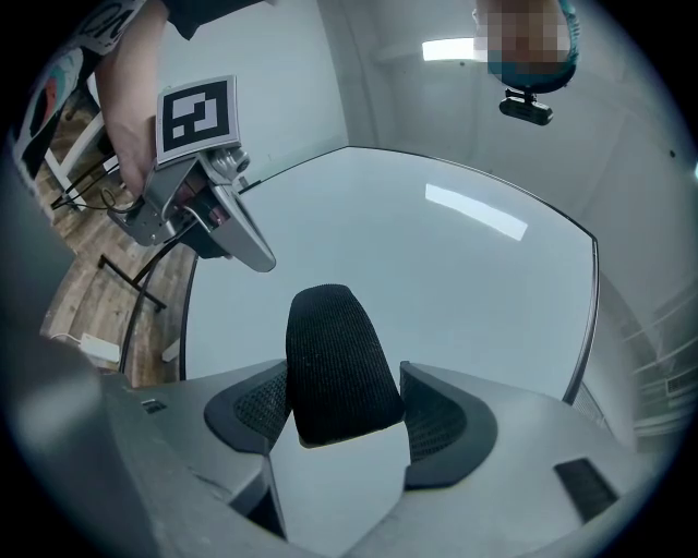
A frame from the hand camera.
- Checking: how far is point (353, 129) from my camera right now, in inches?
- 69.2 inches.
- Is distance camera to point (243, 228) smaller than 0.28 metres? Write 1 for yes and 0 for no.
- 1
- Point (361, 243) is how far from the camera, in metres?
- 0.272 metres.
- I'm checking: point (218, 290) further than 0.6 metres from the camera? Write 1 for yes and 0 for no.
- 0
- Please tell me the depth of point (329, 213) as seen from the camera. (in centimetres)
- 35.7 centimetres.
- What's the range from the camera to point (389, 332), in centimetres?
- 17.4 centimetres.
